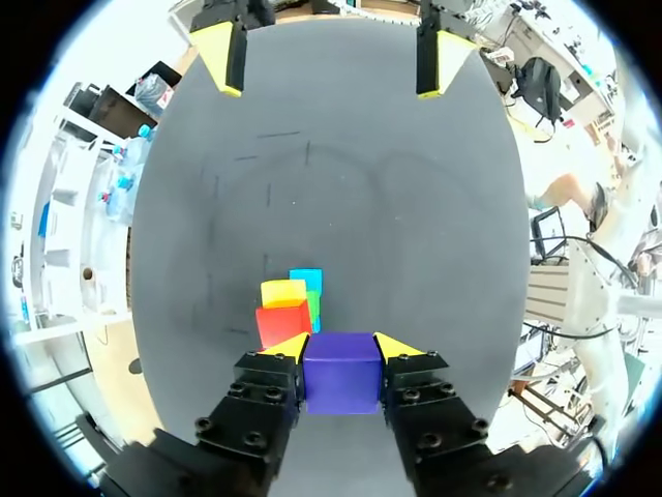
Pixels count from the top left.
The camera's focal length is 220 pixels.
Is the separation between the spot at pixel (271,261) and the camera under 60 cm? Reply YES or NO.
YES
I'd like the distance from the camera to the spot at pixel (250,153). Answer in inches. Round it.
Somewhere near 10 in.
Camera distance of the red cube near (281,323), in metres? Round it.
Somewhere near 0.13 m.
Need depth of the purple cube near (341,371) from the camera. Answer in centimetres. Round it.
It's 8 cm away.
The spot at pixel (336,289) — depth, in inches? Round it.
Approximately 10 in.
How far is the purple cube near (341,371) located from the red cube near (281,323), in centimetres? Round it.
7 cm
